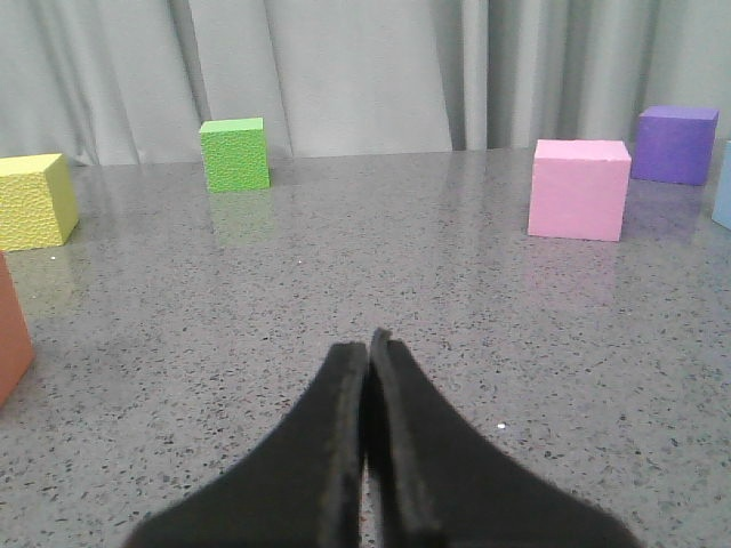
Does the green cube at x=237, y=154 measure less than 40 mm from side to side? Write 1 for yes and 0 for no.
0
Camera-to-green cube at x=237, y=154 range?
547 mm
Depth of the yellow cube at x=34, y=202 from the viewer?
424 mm
